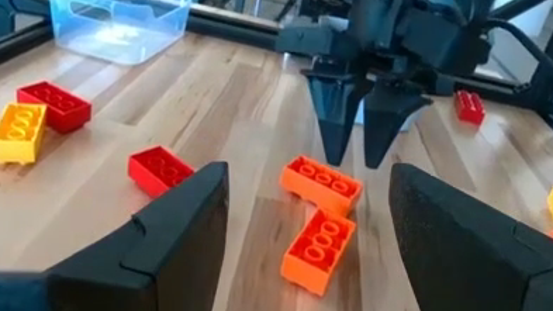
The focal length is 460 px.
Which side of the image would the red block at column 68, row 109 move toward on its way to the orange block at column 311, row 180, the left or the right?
Right.
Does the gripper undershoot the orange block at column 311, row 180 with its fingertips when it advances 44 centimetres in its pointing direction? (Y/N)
N.
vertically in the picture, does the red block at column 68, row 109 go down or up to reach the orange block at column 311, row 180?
Down.
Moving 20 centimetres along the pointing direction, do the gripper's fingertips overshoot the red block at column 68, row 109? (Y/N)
N.
